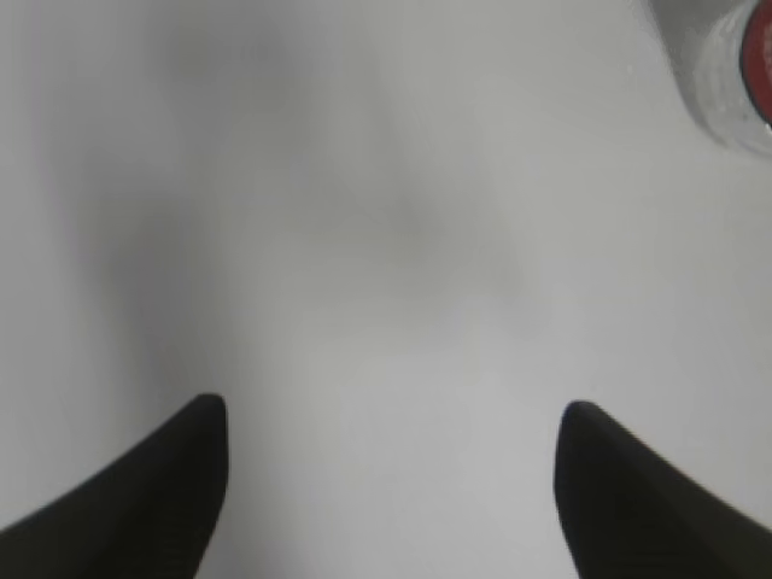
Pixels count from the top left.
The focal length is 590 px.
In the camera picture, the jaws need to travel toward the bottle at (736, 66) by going up.
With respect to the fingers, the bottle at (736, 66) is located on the right.
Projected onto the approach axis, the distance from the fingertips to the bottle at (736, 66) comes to 0.123 m.
